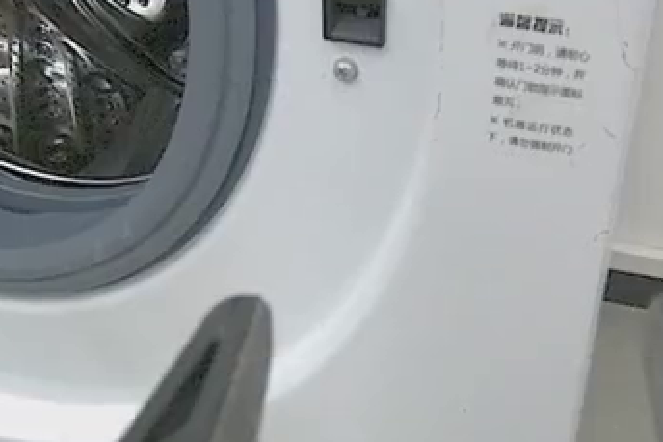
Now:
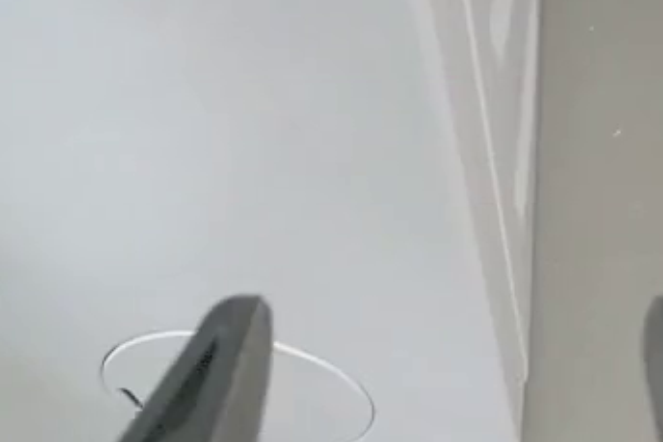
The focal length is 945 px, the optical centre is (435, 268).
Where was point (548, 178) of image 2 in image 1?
out of view
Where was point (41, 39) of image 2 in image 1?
out of view
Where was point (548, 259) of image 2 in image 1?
out of view
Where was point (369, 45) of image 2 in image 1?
out of view
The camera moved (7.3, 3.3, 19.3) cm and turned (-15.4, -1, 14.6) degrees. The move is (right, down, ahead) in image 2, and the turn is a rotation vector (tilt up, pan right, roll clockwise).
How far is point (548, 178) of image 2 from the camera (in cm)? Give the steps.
Match in image 1: out of view, so can't triangulate
Estimated depth ≈ 57.6 cm
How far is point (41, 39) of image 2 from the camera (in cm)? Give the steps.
Match in image 1: out of view, so can't triangulate
Estimated depth ≈ 24.6 cm
